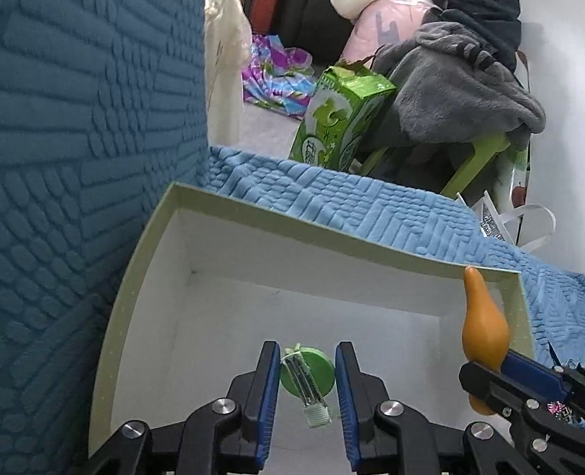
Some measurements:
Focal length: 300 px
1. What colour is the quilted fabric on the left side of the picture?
The quilted fabric is blue.
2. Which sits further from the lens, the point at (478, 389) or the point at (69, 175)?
The point at (478, 389) lies farther out.
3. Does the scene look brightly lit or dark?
Bright
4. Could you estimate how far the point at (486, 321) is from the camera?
That's 12.9 centimeters.
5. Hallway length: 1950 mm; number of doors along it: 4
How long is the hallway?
1950 mm
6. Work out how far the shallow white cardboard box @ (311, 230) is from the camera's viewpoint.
The shallow white cardboard box @ (311, 230) sits about 15.9 centimeters away.
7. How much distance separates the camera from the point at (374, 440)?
About 6.3 centimeters.
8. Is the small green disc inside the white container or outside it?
Inside
